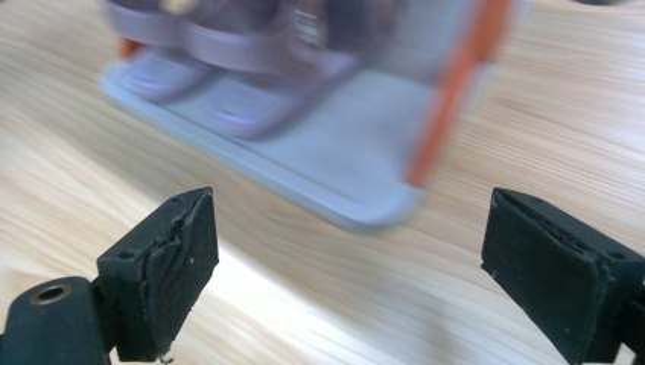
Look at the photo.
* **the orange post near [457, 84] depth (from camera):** 13.7 cm
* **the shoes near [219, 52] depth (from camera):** 16.5 cm
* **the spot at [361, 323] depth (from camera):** 13.6 cm
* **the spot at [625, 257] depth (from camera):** 6.1 cm
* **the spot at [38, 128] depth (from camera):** 23.2 cm
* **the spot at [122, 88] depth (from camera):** 23.0 cm
